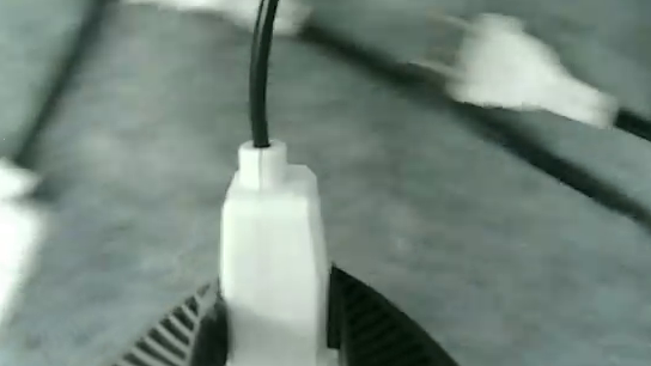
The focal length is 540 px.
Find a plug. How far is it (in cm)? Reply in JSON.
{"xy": [274, 266], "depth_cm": 11.5}
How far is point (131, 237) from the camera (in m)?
0.157
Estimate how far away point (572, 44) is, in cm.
14.9
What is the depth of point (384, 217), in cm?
15.8
